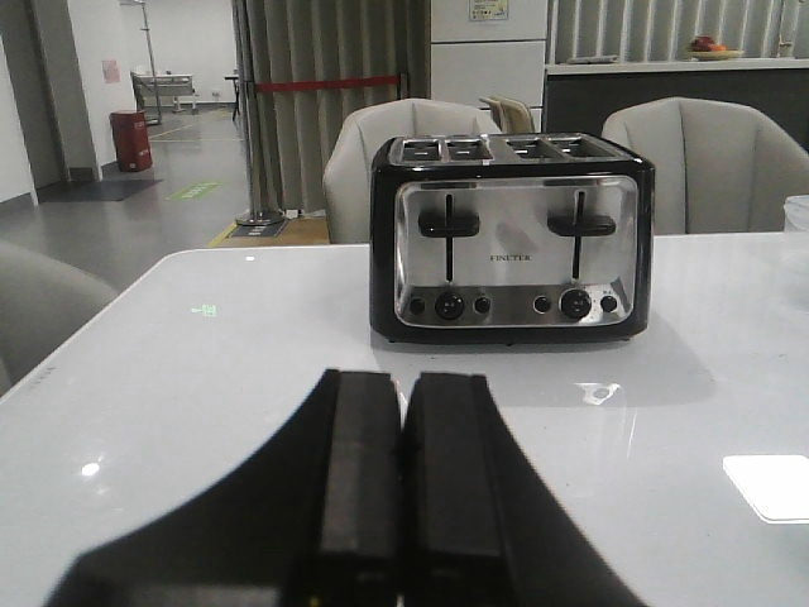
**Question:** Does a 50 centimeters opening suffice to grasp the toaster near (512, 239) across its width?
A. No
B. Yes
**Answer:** B. Yes

